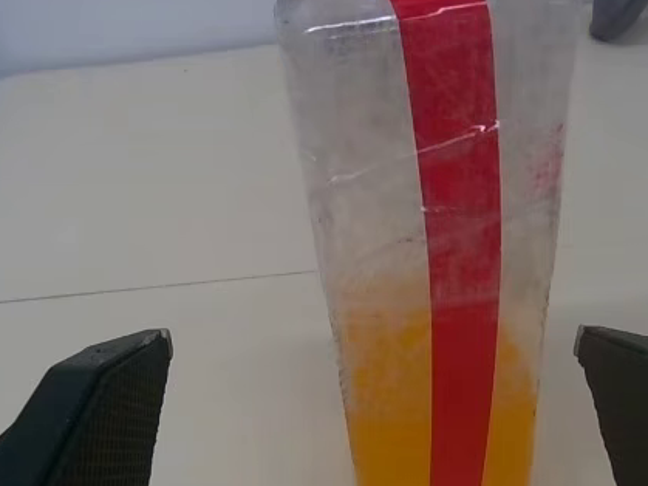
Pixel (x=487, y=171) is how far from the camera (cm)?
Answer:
It's 10.6 cm away.
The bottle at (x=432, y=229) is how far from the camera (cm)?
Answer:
It's 11.0 cm away.
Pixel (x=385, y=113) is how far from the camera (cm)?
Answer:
It's 10.1 cm away.
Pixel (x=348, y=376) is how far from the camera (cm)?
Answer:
It's 12.9 cm away.
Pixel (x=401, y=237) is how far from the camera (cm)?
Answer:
It's 11.1 cm away.
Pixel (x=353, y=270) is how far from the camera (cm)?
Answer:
It's 11.5 cm away.
